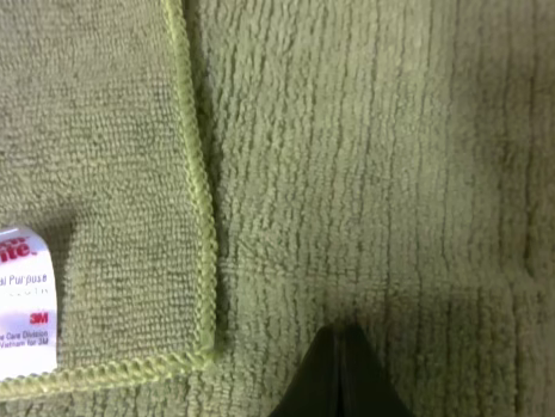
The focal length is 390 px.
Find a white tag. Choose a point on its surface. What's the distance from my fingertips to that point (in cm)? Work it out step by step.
Where the fingertips would meet: pixel (333, 355), depth ≈ 9.5 cm
White tag: pixel (5, 270), depth ≈ 9.3 cm
Forward = object depth - fingertip depth = 9.3 - 9.5 = -0.2 cm
Right of the fingertips ≈ -8.0 cm
Down from the fingertips ≈ -2.1 cm
Distance = √(forward² + right² + down²) = √((-0.2)² + (-8.0)² + (-2.1)²) = 8.3 cm
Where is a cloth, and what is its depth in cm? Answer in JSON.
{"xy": [381, 103], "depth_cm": 10.6}
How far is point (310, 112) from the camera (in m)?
0.104
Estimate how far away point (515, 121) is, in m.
0.107
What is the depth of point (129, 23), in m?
0.106
